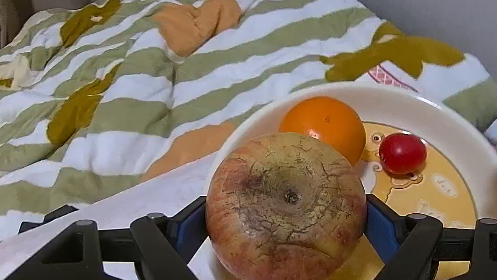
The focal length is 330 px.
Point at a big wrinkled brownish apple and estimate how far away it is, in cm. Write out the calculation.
Pixel: (285, 202)
Edges: (213, 176), (354, 247)
Span in the image = √((354 - 213)² + (247 - 176)²) = 158 px
Physical span ≈ 6.2 cm
Depth = focal length × physical span / span in the image = 330 × 6.2 / 158 = 12.9 cm
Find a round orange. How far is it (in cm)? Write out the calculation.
Pixel: (327, 119)
Edges: (291, 107), (365, 141)
Span in the image = √((365 - 291)² + (141 - 107)²) = 81 px
Physical span ≈ 5.3 cm
Depth = focal length × physical span / span in the image = 330 × 5.3 / 81 = 21.6 cm
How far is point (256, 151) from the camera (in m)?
0.131
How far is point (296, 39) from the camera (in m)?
0.671
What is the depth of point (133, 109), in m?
0.511
